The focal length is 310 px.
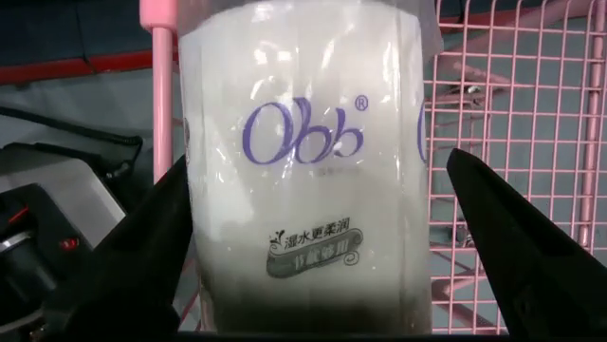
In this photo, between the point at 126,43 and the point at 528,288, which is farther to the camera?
the point at 126,43

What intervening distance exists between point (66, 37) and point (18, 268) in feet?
1.625

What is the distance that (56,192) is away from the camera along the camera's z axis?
0.598m

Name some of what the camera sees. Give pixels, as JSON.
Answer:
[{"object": "white pack", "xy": [303, 142]}]

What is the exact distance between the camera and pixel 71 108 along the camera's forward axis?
2.518 ft

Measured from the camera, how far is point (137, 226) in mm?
82

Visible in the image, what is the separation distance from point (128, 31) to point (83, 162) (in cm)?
31.3

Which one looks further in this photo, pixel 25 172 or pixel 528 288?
pixel 25 172

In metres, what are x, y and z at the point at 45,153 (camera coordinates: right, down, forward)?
(-0.474, -0.036, 0.592)

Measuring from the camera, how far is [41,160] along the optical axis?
1.938ft

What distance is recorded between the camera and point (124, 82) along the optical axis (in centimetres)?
76.2

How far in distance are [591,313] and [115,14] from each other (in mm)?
861

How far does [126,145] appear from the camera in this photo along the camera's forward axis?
72.9 centimetres

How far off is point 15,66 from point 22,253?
418 millimetres

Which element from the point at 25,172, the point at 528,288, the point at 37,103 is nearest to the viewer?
the point at 528,288

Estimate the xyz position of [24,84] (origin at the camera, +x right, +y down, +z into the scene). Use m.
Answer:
(-0.654, -0.213, 0.757)

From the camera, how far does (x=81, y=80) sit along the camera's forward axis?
75.9 centimetres

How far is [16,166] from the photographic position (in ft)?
1.941
